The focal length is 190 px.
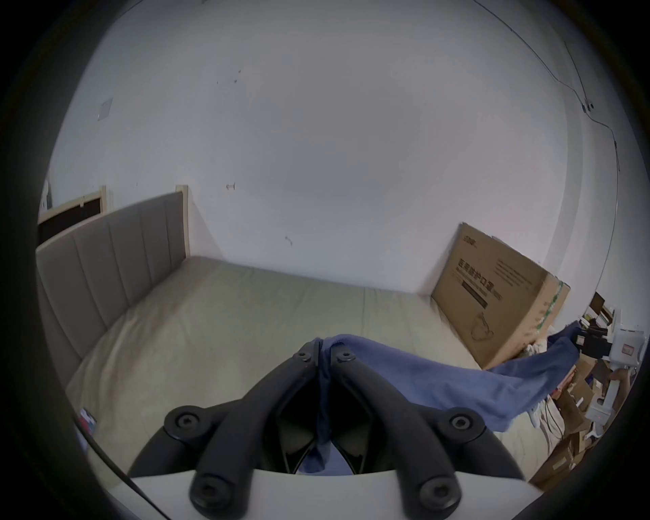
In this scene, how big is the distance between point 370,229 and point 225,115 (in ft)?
3.042

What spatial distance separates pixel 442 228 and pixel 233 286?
1121 mm

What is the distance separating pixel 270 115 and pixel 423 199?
851 millimetres

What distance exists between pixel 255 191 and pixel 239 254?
0.353 meters

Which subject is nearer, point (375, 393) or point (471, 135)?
point (375, 393)

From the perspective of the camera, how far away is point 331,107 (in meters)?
0.682

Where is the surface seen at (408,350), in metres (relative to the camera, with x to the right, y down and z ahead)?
(0.324, 0.351, 0.649)

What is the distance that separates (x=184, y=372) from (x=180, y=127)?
1112 mm

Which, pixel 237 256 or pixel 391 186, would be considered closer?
pixel 391 186

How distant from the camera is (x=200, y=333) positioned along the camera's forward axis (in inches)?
20.21

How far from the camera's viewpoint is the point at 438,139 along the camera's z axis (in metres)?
0.730

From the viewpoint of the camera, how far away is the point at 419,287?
110.2 cm

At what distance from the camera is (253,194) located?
2.777 ft

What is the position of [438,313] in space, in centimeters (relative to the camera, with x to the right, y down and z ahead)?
(63.5, 29.7, 93.2)

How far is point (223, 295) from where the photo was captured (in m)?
0.714

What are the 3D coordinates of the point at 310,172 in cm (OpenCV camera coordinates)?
(-6.9, -40.4, 81.5)

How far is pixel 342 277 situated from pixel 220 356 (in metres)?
0.734

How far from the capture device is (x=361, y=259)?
1.007 metres

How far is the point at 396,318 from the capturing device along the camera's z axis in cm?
83.2

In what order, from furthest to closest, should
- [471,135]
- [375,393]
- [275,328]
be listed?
[471,135] > [275,328] > [375,393]

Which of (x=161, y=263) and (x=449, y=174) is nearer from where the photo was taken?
(x=161, y=263)

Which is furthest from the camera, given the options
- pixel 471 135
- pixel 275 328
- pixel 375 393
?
pixel 471 135

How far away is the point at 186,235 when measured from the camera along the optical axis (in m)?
0.881
